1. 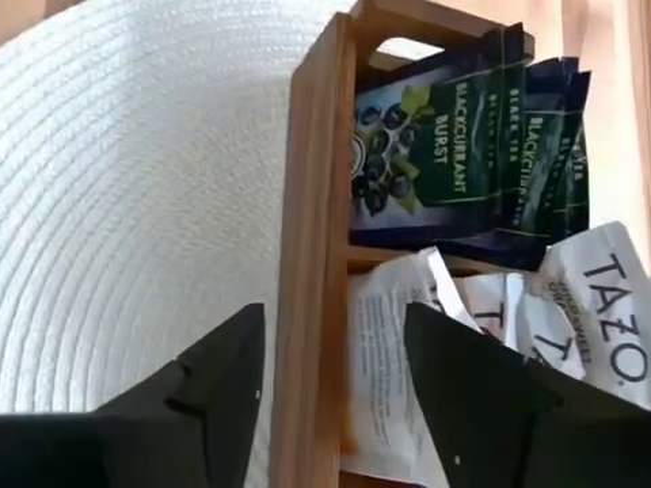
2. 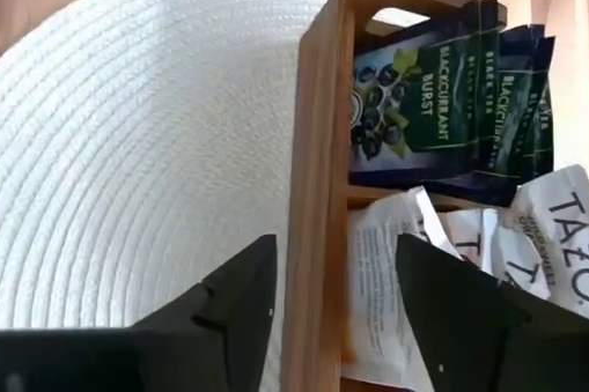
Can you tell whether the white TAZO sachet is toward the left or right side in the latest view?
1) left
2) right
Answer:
2)
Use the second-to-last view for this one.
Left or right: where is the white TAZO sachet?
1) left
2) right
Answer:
2)
